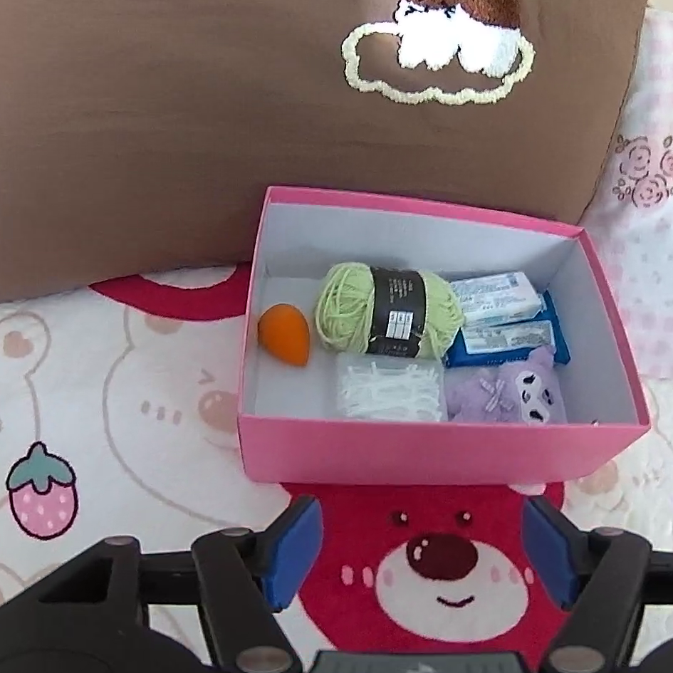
Q: Check this for me: is the black label narrower than 2 cm?
A: No.
Q: Toward which side of the frame must the orange ball be moved to get to the black label? Say left or right.
A: Right.
Q: To place the brown pillow near (140,89) at the orange ball, which direction across the image would it travel, left or right?
A: Right.
